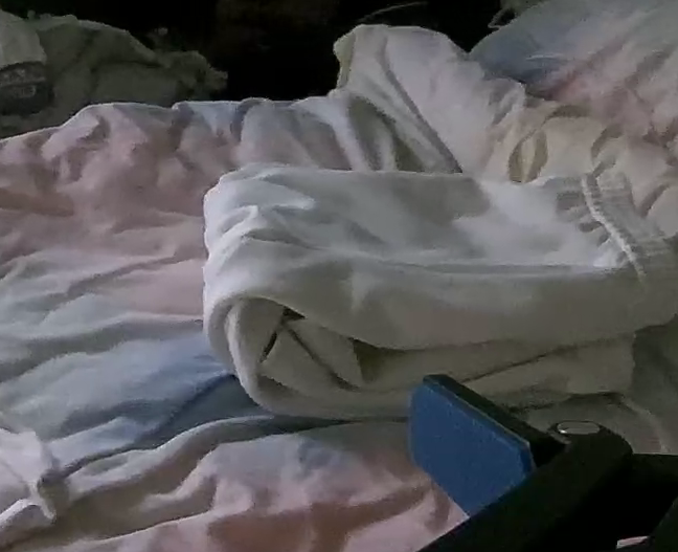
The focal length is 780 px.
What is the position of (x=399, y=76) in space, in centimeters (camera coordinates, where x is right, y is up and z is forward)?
(8.9, 27.2, 107.3)

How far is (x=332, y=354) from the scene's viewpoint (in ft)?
1.729

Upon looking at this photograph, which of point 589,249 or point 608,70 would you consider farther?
point 608,70

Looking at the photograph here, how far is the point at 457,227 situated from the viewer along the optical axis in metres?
0.662

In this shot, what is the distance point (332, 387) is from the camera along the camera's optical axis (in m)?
0.527

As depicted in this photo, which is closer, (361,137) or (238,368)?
(238,368)

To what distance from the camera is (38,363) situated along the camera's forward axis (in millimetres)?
525

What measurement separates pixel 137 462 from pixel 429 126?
691 millimetres

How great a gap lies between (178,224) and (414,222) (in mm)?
222

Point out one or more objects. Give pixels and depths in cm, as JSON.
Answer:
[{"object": "white garment", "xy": [426, 282], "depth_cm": 53.3}]

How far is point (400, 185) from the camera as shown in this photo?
2.262ft

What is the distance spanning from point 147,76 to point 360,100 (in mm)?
554

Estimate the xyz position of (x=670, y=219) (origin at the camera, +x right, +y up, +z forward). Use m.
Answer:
(0.318, 0.045, 0.701)

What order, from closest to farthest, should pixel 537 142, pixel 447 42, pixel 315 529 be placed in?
pixel 315 529 → pixel 537 142 → pixel 447 42

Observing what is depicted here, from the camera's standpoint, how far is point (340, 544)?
16.16 inches

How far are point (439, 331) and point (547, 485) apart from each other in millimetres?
443

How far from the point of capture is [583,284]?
0.550 m

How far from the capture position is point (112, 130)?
31.92 inches
